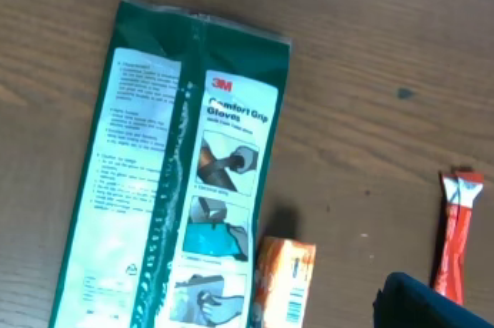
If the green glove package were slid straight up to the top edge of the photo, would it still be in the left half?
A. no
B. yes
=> B
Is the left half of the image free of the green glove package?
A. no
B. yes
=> A
